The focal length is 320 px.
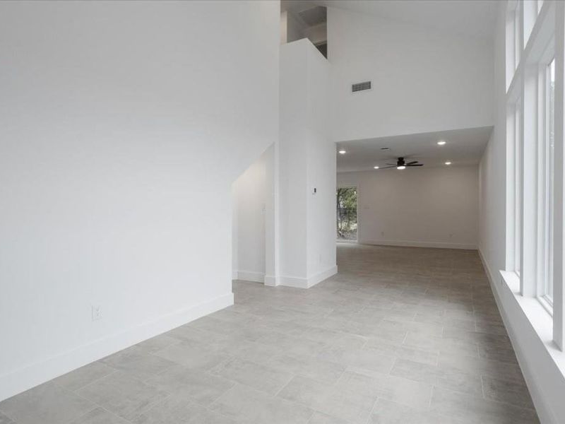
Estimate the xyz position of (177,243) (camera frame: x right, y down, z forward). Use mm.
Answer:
(-1171, 353, 3605)

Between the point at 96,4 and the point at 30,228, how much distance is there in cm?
199

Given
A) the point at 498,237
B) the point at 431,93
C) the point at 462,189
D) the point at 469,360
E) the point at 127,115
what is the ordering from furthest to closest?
the point at 462,189
the point at 431,93
the point at 498,237
the point at 127,115
the point at 469,360

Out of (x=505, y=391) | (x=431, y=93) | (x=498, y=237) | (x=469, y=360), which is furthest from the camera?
(x=431, y=93)

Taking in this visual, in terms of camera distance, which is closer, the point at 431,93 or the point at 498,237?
the point at 498,237

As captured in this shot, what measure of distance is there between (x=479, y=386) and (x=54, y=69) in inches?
159

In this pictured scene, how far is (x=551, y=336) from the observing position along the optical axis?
1803 mm

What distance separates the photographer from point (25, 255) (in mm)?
2409

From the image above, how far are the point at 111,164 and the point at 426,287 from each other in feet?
15.6

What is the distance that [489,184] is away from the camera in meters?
5.42

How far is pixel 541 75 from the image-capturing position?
2.46m

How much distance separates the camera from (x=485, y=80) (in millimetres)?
4636

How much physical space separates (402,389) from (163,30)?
4042mm

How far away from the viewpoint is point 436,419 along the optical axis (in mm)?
1902

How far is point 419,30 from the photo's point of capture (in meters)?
5.13

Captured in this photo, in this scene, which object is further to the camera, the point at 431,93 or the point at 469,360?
the point at 431,93

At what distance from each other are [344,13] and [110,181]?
5.22 metres

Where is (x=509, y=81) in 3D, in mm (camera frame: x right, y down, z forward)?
(2507, -1437, 3377)

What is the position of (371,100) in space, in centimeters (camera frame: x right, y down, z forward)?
(157, -196, 550)

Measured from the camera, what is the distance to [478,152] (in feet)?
23.3

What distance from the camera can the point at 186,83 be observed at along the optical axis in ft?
12.1

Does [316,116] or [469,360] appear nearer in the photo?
[469,360]

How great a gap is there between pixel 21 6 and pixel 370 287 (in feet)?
16.8
